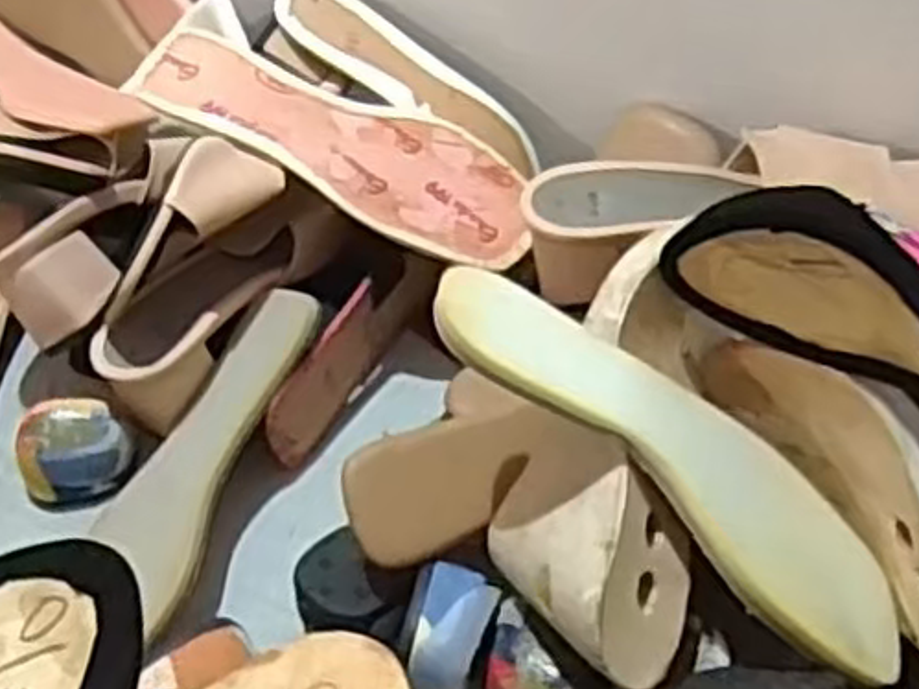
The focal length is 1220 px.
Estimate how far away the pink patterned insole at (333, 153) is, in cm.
68.9
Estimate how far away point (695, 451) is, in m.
0.517
